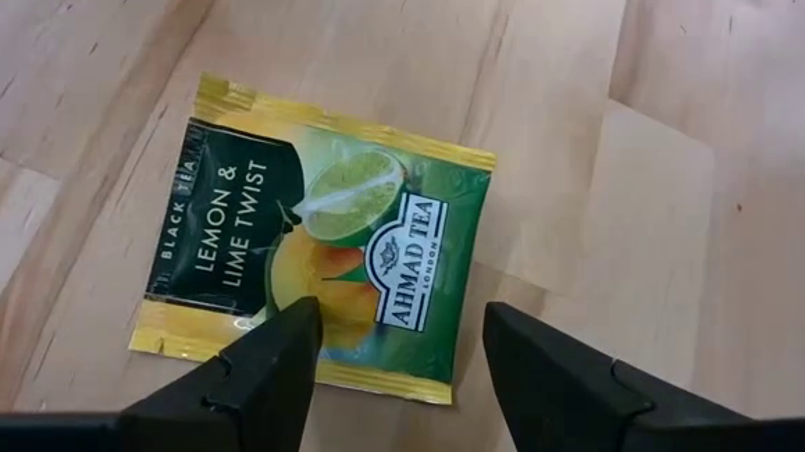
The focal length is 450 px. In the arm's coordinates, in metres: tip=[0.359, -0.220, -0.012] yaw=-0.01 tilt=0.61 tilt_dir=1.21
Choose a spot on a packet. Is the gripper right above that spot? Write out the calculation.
Packet: at (326, 205)
Going straight down, the gripper lands at: (408, 324)
Gap right in the picture ≈ -0.021 m
Gap up in the picture ≈ 0.026 m
Picture right, in the arm's axes = (cos(yaw), sin(yaw)) = (cos(-0.01), sin(-0.01)) = (1.000, -0.010)
Picture up, in the arm's axes = (-sin(yaw), cos(yaw)) = (0.010, 1.000)
Move = gap right · picture right + gap up · picture up = -0.021 · (1.000, -0.010) + 0.026 · (0.010, 1.000) = (-0.021, 0.026) m
Goal = tip + move = (0.359, -0.220) + (-0.021, 0.026) = (0.338, -0.194) m
Distance to move = √((-0.021)² + 0.026²) = 0.033 m
Lined up (within 0.02 m)? 0.033 ≥ 0.02, so no
